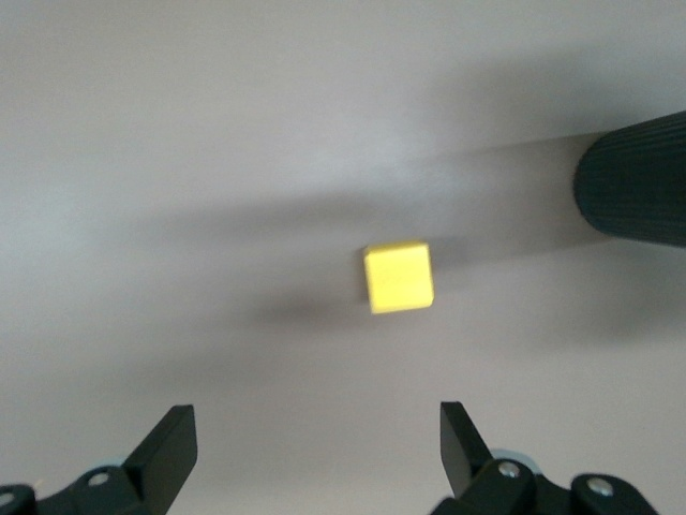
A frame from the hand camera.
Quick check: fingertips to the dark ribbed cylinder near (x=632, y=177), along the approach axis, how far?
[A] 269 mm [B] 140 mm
B

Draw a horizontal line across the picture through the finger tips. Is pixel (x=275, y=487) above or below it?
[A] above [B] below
B

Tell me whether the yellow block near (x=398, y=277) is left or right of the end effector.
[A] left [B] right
B

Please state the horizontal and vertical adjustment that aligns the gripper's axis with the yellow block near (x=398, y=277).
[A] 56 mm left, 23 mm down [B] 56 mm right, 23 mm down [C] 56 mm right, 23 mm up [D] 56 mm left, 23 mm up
C

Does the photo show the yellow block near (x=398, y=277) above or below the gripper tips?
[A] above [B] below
A

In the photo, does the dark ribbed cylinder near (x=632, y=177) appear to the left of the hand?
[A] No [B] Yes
A

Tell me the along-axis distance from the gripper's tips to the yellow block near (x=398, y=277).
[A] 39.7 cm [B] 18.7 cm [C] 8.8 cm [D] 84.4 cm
B

